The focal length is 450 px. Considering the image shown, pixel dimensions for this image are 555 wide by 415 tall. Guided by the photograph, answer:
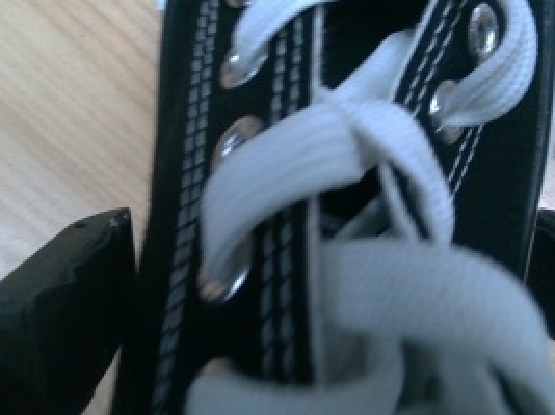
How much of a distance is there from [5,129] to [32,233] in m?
0.03

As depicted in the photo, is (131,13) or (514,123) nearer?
(514,123)

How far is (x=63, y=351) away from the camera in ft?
0.22

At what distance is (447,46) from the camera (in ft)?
0.21

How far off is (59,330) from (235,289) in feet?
0.09

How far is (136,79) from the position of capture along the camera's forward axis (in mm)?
129

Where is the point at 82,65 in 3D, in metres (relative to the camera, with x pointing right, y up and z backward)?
(-0.056, 0.041, -0.130)

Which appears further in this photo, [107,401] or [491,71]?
[107,401]

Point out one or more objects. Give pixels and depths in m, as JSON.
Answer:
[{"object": "black shoe", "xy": [350, 212], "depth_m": 0.061}]

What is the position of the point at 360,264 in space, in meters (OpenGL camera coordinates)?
(0.010, -0.007, -0.055)

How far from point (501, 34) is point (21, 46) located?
0.13 m

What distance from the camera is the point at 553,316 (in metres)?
0.08

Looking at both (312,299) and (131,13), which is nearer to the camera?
(312,299)

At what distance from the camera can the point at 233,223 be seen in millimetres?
56

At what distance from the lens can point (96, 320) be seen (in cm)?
7.5

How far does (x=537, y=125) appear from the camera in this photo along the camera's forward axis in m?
0.07

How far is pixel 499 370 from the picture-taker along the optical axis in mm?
54
